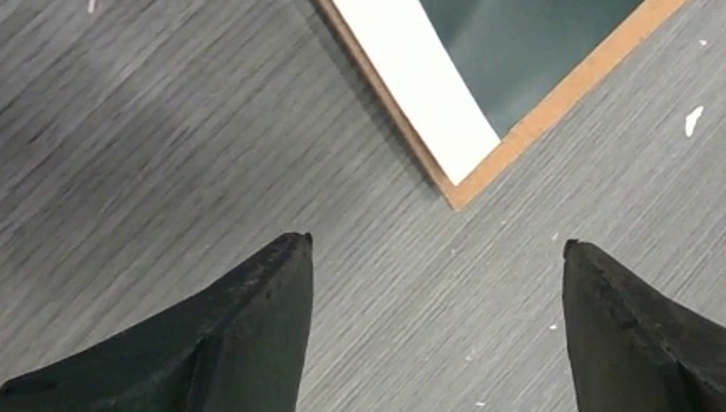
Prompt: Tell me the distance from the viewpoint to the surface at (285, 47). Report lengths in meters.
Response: 0.153 m

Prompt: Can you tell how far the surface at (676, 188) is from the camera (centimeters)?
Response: 24.0 cm

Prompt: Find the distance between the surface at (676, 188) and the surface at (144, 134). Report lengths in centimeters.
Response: 17.8 cm

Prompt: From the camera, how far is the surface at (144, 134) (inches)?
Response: 5.8 in

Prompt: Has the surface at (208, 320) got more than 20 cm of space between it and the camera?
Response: no

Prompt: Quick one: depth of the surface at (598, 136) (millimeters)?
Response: 210 mm

